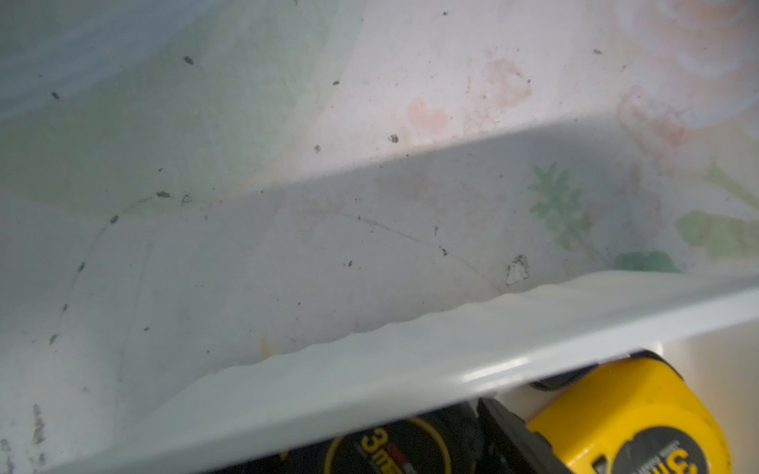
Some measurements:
jaw alignment to the yellow tape measure at (657, 418) ... 10 cm right, 0 cm down
the black tape measure at (389, 449) separation from fingertips ... 2 cm
